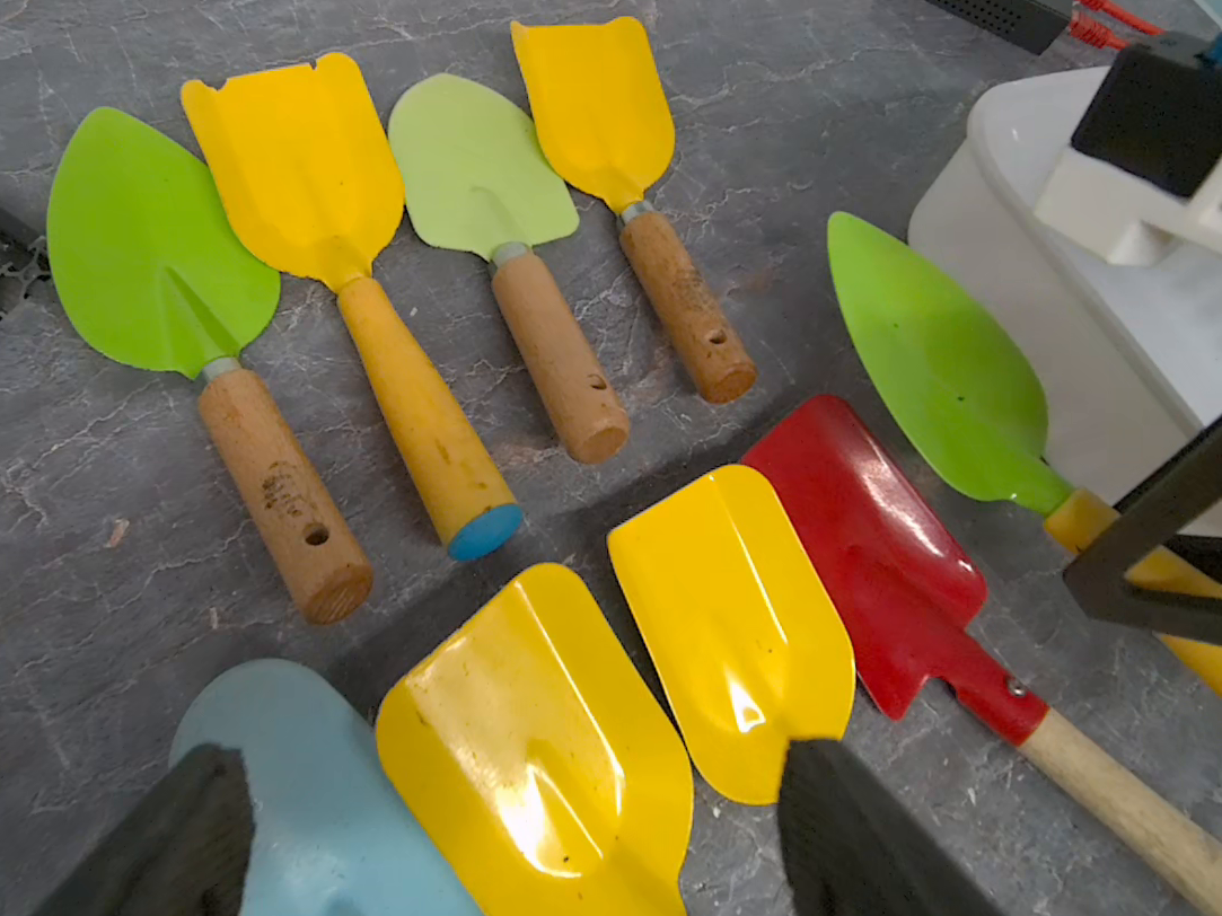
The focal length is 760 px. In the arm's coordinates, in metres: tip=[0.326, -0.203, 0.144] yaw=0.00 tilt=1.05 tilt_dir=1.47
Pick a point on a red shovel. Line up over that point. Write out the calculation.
Red shovel: pixel (877, 523)
Spot straight below the gripper: (415, 837)
Gap right in the picture ≈ 0.162 m
Gap up in the picture ≈ 0.094 m
Picture right, in the arm's axes = (cos(yaw), sin(yaw)) = (cos(0.00), sin(0.00)) = (1.000, 0.000)
Picture up, in the arm's axes = (-sin(yaw), cos(yaw)) = (0.000, 1.000)
Move = gap right × picture right + gap up × picture up = 0.162 × (1.000, 0.000) + 0.094 × (0.000, 1.000) = (0.162, 0.094) m
Target = tip + move = (0.326, -0.203) + (0.162, 0.094) = (0.488, -0.109) m
Length of the move = √(0.162² + 0.094²) = 0.187 m
Lined up before moving (within 0.02 m)? 0.187 ≥ 0.02, so no
